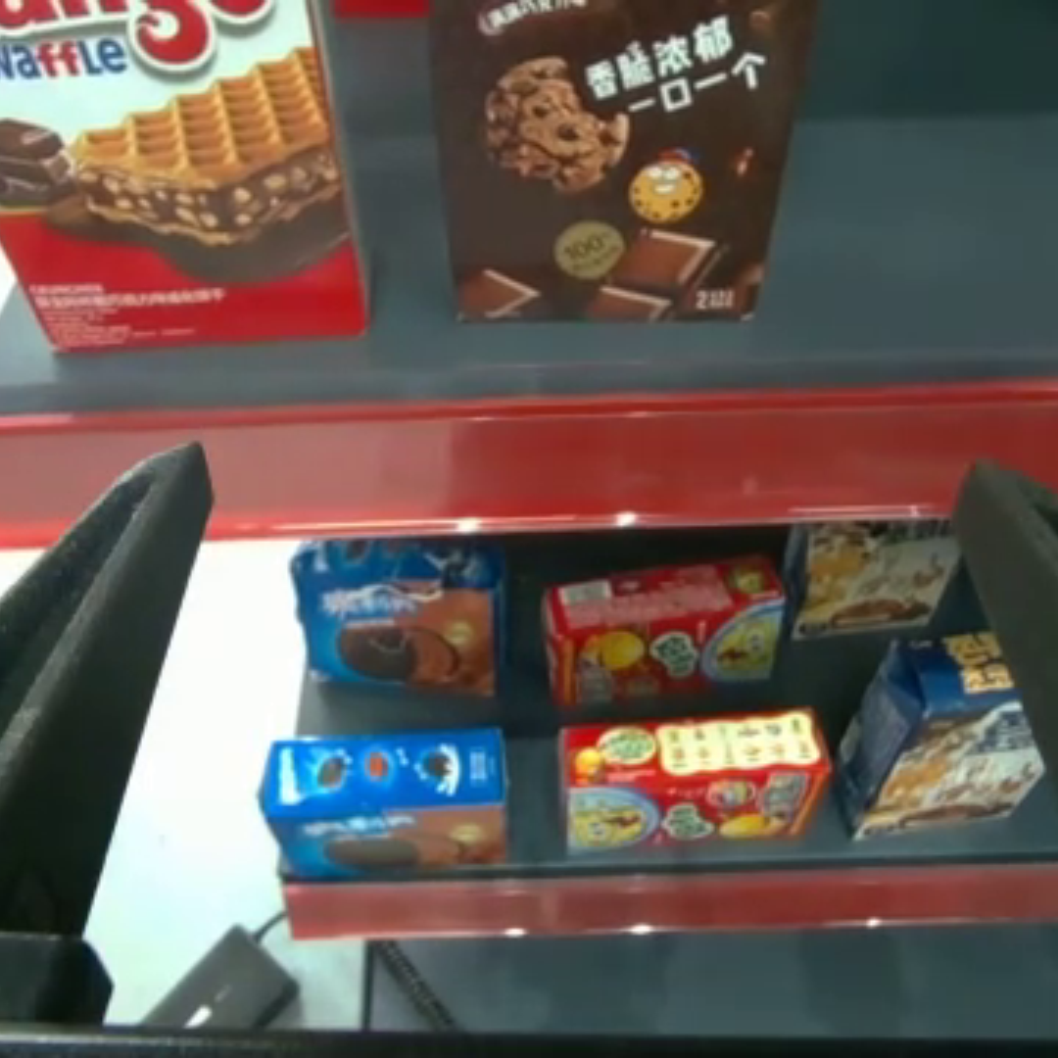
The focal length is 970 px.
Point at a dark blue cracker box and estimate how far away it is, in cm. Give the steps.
Pixel: (383, 803)
Opposite edges: (266, 811), (504, 797)
Span in the image = √((504 − 266)² + (811 − 797)²) = 238 px
True span ≈ 12.0 cm
Depth = focal length × true span / span in the image = 970 × 12.0 / 238 = 48.9 cm
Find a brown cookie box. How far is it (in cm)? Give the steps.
Pixel: (574, 248)
Opposite edges: (442, 160), (783, 160)
Span in the image = 783 − 442 = 341 px
True span ≈ 7.9 cm
Depth = focal length × true span / span in the image = 970 × 7.9 / 341 = 22.5 cm
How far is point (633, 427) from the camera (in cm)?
25.2
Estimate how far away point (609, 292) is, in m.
0.254
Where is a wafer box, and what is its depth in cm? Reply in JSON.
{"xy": [130, 113], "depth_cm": 21.4}
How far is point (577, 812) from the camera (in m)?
0.502
